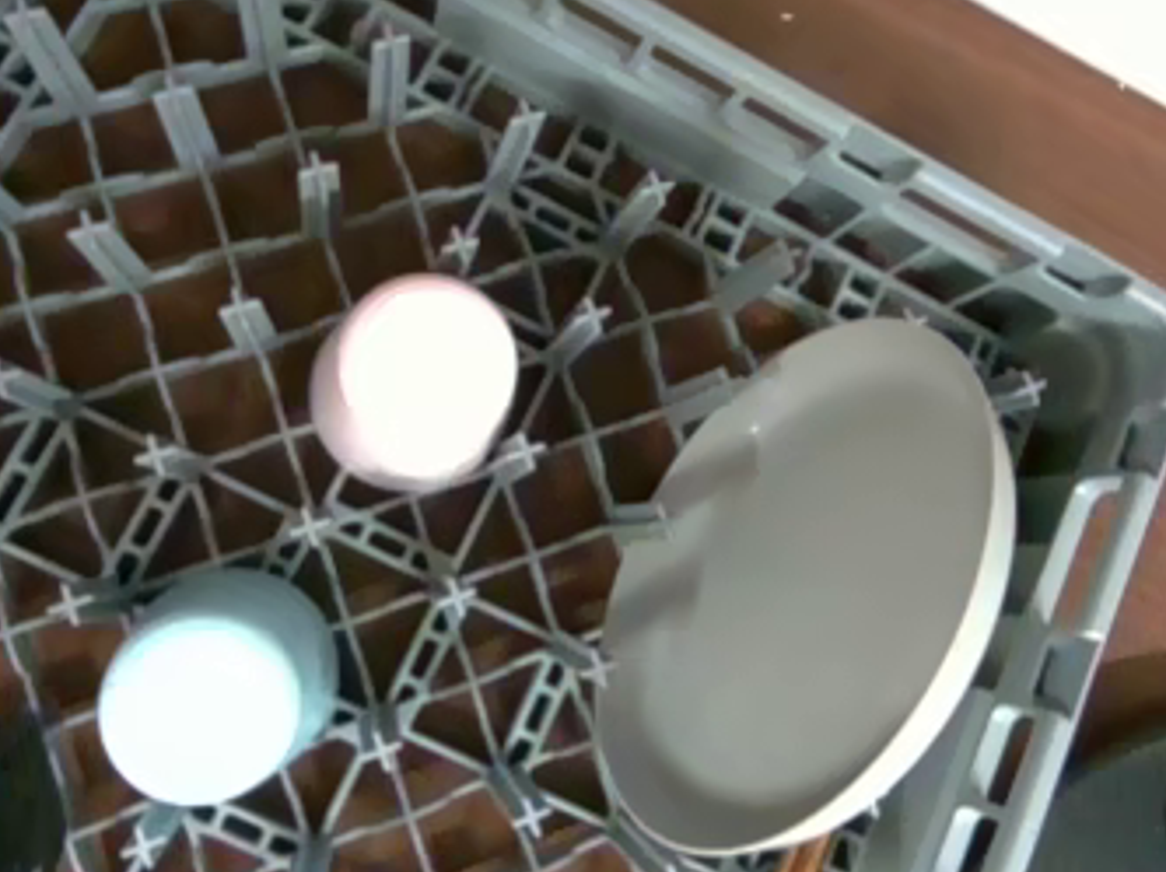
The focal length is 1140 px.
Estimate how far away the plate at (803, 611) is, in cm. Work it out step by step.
Real span ≈ 17.7 cm
Edge pixels: (671, 846), (948, 342)
Apparent span = sqrt((948 - 671)^2 + (846 - 342)^2) = 575 px
Depth = focal length * real span / apparent span = 1140 * 17.7 / 575 = 35.1 cm
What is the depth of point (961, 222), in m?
0.462
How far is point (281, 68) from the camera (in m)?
0.465
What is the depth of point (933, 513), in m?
0.329
